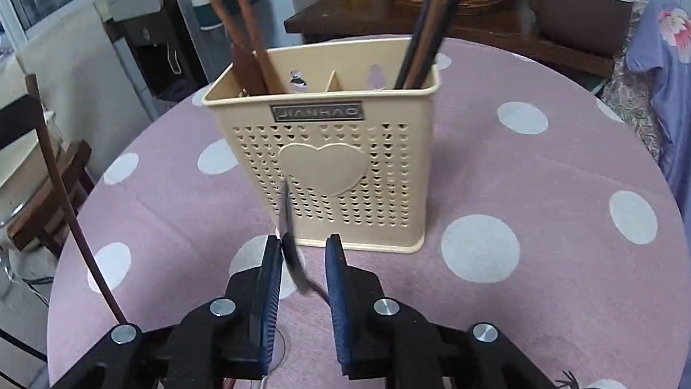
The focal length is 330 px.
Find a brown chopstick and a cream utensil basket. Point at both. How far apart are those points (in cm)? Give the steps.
Brown chopstick: pixel (274, 84), depth ≈ 24.3 cm
Cream utensil basket: pixel (350, 146), depth ≈ 19.0 cm
Gap across the image ≈ 7.1 cm
Depth gap = 24.3 - 19.0 = 5.3 cm
Total distance = sqrt(gap across the image^2 + depth gap^2) = sqrt(7.1^2 + 5.3^2) = 8.9 cm
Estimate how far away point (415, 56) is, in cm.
19.5
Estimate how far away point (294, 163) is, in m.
0.214
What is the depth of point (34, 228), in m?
0.413
